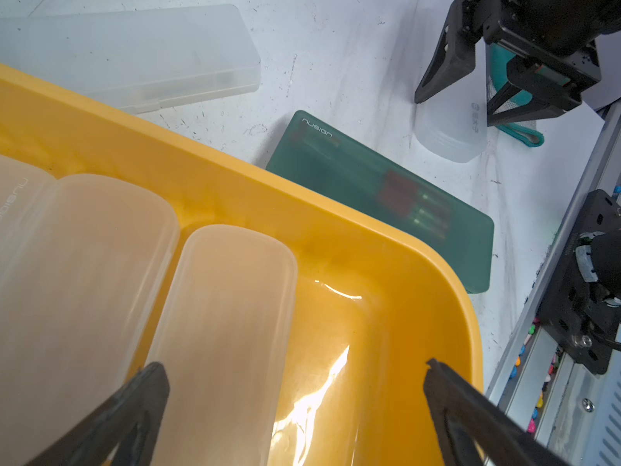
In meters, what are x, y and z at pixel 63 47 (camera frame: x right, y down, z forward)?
(-0.174, -0.122, 0.175)

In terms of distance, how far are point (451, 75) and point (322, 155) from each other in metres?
0.131

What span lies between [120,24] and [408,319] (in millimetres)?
295

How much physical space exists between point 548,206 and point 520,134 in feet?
0.278

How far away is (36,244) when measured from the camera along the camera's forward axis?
0.139 metres

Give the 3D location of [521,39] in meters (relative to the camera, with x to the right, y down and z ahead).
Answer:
(0.149, -0.128, 0.188)

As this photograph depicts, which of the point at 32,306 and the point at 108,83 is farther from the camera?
the point at 108,83

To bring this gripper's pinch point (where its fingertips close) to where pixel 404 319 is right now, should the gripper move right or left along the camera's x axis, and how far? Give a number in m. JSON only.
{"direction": "right", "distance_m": 0.069}

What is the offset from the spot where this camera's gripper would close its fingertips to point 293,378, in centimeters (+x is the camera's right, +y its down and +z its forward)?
(-0.9, 4.2, 8.2)

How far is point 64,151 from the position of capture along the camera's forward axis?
151mm

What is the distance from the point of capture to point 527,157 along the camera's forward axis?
0.320 meters

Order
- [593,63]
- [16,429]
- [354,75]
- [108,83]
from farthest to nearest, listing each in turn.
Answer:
[354,75], [593,63], [108,83], [16,429]

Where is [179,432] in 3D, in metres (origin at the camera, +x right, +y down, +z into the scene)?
(-0.067, 0.095, 0.132)

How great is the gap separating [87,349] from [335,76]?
29.1 cm

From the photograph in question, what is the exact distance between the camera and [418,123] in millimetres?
275

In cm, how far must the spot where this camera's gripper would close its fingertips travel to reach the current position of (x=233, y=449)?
7.9

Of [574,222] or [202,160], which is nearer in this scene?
[202,160]

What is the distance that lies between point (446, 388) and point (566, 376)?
0.259 m

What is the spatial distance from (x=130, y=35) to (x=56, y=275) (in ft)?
0.563

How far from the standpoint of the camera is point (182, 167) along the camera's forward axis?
142 millimetres

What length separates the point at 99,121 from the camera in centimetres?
12.6

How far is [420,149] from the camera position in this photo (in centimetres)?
27.5

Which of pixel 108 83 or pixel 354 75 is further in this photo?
pixel 354 75

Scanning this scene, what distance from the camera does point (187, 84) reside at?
0.202m

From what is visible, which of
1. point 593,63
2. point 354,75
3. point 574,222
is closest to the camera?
point 593,63

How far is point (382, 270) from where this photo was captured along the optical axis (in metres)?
0.176

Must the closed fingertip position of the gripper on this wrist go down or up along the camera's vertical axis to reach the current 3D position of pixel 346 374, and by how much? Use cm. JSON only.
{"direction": "down", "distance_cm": 4.5}
